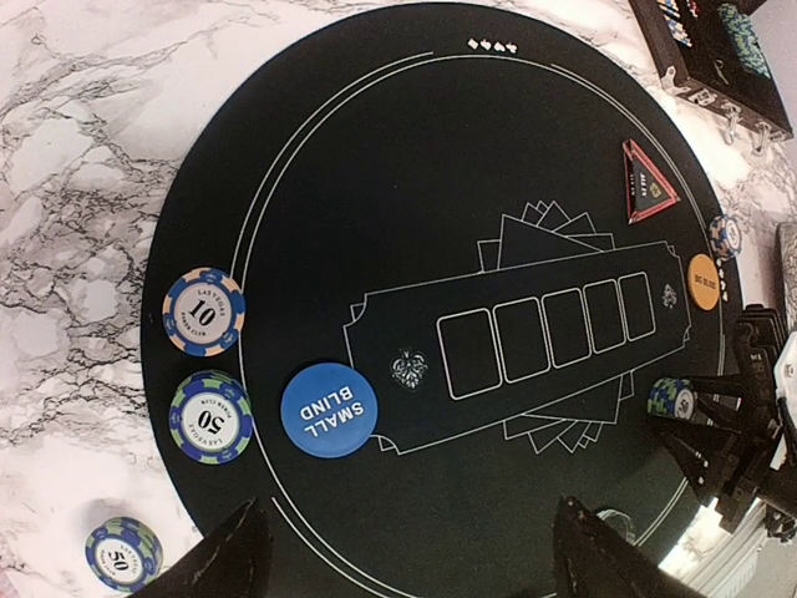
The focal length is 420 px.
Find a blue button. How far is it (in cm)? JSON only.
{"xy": [330, 410], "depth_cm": 20.3}
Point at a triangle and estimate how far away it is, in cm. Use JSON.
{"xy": [651, 193], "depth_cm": 28.4}
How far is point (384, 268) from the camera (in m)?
0.220
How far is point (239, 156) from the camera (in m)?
0.201
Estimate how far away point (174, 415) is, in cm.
16.8
